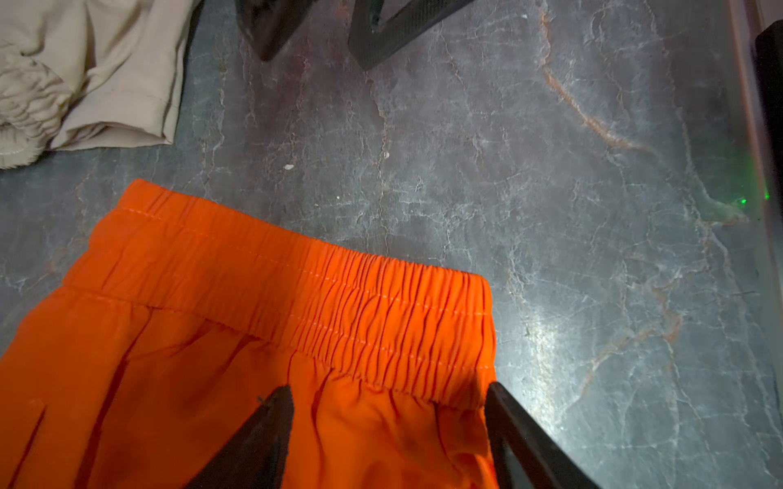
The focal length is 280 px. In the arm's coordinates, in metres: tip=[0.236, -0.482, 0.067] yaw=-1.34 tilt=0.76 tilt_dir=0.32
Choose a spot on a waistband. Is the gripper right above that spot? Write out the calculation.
Waistband: pixel (392, 320)
Going straight down, the gripper lands at: (393, 383)
Error right in the image ≈ 0.001 m
Error up in the image ≈ 0.026 m
Image right, in the arm's axes = (cos(yaw), sin(yaw)) = (cos(-1.34), sin(-1.34)) = (0.229, -0.973)
Image up, in the arm's axes = (-sin(yaw), cos(yaw)) = (0.973, 0.229)
Move = error right × image right + error up × image up = 0.001 × (0.229, -0.973) + 0.026 × (0.973, 0.229) = (0.026, 0.005) m
New position = tip + move = (0.236, -0.482) + (0.026, 0.005) = (0.262, -0.477) m
Length of the move = √(0.026² + 0.005²) = 0.026 m
Lined up (within 0.02 m)? 0.026 ≥ 0.02, so no
